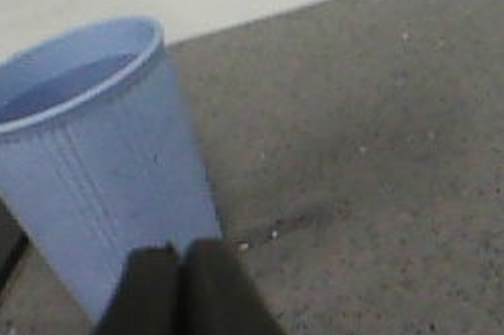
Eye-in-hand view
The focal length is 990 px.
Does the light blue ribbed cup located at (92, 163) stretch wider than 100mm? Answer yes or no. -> no
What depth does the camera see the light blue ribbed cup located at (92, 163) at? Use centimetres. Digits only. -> 32
